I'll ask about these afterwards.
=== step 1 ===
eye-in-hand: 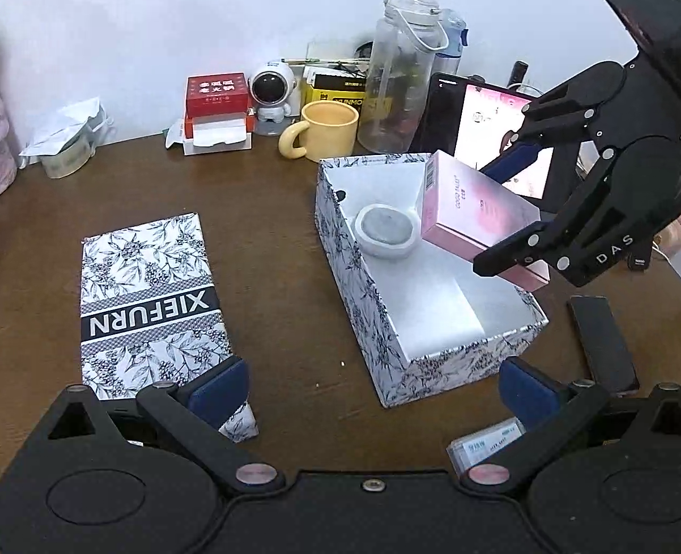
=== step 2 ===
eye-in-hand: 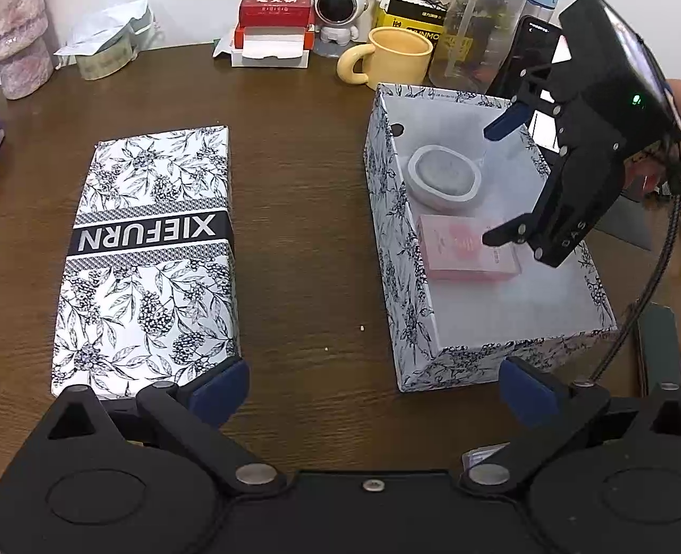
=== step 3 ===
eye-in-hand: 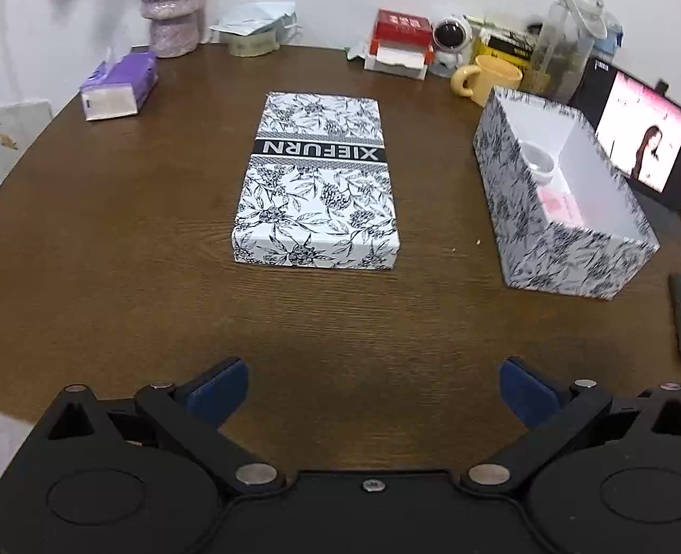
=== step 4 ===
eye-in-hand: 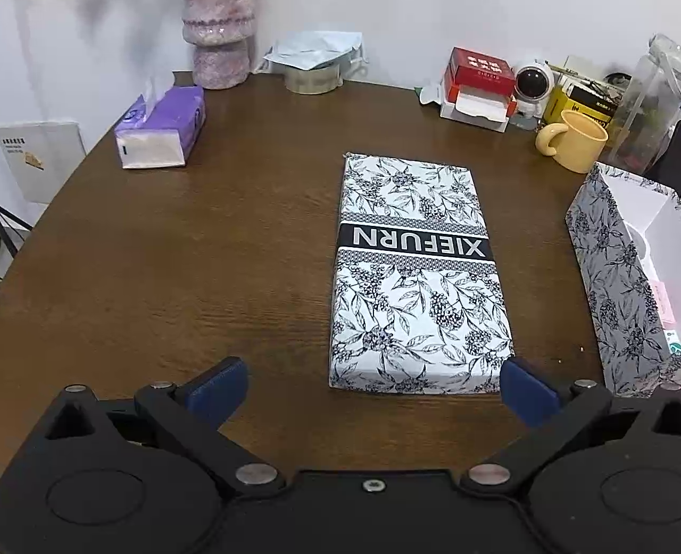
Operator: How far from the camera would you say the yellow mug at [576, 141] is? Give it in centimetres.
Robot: The distance from the camera to the yellow mug at [576, 141] is 52.9 cm.
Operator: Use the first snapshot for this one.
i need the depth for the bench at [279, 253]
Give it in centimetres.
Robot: The range from the camera to the bench at [279, 253] is 49.6 cm.
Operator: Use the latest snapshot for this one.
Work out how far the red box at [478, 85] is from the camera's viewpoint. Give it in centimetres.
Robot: As far as I can tell, the red box at [478, 85] is 56.9 cm from the camera.
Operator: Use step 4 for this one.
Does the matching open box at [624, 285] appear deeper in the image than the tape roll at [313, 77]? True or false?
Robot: False.
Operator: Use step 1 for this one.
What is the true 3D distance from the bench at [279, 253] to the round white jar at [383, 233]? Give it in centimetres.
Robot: Straight-line distance, the bench at [279, 253] to the round white jar at [383, 233]: 13.4 cm.
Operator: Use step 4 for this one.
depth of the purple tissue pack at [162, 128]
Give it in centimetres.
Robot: From where the picture was taken, the purple tissue pack at [162, 128] is about 44.0 cm away.
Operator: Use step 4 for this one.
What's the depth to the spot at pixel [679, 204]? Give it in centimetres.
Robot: The depth of the spot at pixel [679, 204] is 38.9 cm.
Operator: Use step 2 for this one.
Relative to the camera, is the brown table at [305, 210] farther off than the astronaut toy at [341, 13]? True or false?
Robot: False.
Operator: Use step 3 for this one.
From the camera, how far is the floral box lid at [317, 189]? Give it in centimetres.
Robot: From where the picture was taken, the floral box lid at [317, 189] is about 40.2 cm away.
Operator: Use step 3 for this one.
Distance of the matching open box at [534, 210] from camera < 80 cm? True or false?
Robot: True.
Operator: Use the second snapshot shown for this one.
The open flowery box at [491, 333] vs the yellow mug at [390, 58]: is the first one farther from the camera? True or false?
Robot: False.
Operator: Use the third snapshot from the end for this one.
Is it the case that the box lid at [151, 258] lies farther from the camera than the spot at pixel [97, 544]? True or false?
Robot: True.
